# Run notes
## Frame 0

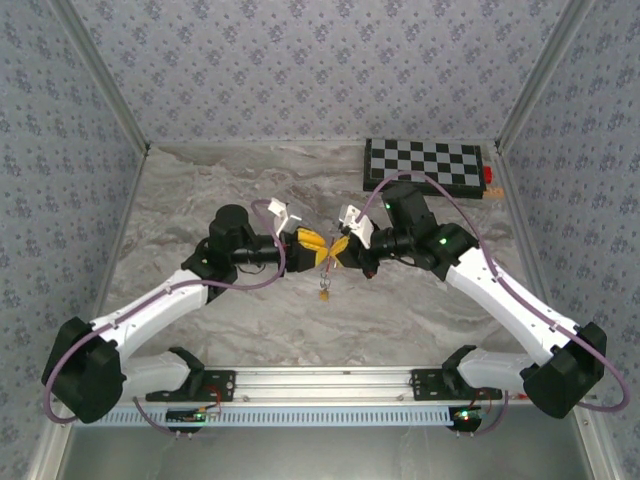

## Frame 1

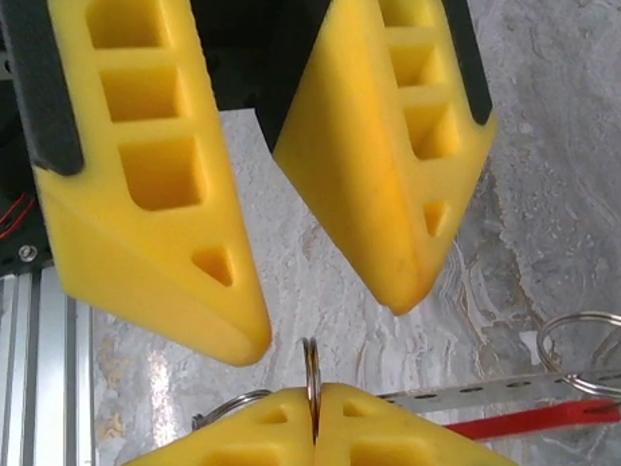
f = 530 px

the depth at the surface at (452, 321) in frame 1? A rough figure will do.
approx. 35 cm

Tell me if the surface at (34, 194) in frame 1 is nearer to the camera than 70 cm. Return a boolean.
true

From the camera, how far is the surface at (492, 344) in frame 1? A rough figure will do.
approx. 34 cm

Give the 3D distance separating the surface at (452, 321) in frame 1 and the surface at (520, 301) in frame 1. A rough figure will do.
approx. 5 cm

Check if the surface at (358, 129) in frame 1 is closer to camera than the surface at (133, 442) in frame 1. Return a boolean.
true

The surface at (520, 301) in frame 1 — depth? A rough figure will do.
approx. 35 cm

